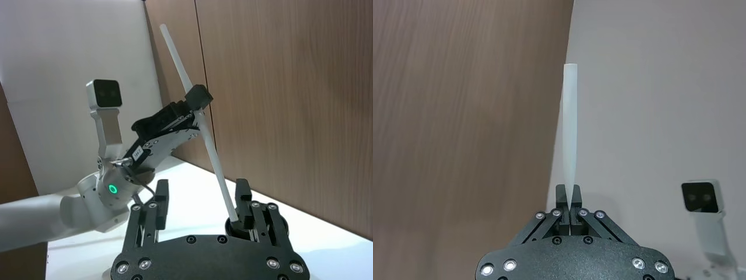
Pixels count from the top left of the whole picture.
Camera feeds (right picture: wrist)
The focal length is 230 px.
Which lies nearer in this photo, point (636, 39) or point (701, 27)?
point (701, 27)

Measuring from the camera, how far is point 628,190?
0.617m

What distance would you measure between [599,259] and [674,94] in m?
0.581

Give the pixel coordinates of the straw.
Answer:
(570, 127)

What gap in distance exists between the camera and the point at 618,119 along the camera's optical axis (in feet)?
2.147

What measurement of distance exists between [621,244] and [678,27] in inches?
26.17

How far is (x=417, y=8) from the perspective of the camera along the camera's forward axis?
12.88 inches

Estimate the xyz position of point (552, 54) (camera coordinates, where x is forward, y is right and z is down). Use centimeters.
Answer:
(72.1, -1.9, -27.0)

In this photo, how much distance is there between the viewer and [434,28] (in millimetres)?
349

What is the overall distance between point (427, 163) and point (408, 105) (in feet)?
0.327

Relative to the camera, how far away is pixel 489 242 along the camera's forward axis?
55.6cm

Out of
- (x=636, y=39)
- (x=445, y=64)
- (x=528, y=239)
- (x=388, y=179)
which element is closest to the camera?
(x=528, y=239)

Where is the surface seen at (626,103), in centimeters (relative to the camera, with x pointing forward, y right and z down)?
(64.9, 19.1, -10.6)

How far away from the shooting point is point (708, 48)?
56.2 centimetres

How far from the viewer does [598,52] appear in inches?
28.17

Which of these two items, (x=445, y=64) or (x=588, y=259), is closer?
(x=588, y=259)

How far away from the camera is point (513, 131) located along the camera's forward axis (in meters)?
0.585

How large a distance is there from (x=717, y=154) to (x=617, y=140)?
23.7cm
